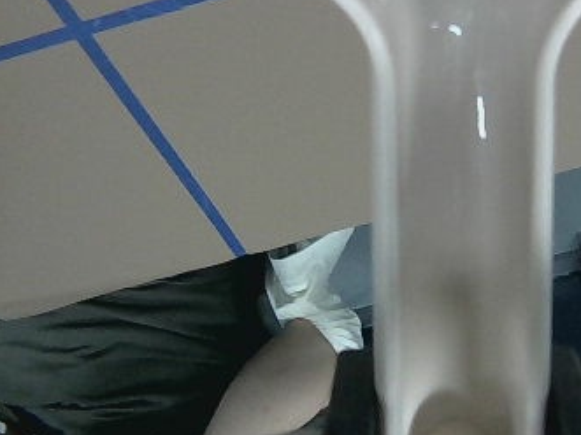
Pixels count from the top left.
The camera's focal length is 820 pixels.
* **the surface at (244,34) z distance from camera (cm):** 48.3
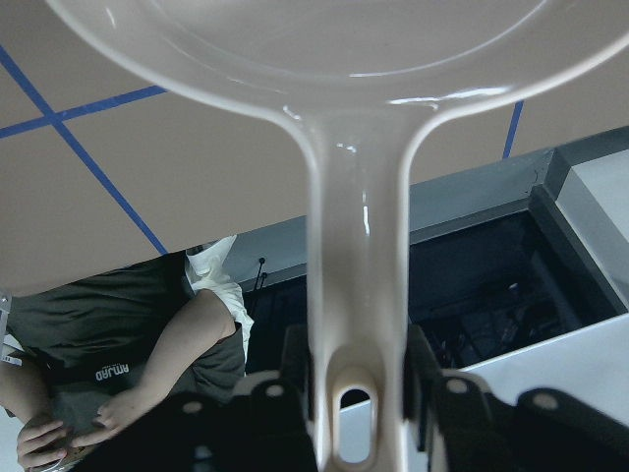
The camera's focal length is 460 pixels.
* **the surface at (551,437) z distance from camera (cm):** 9.5
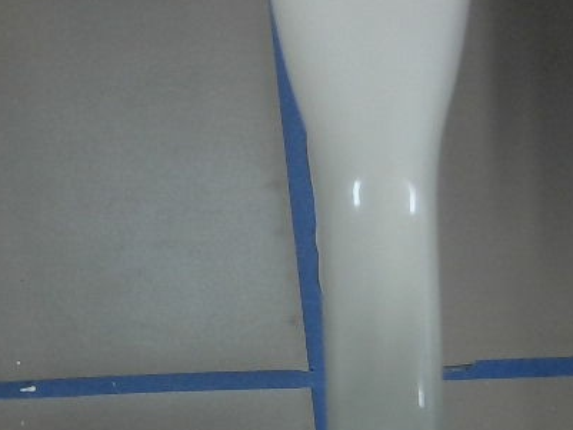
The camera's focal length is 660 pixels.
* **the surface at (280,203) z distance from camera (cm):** 27.8
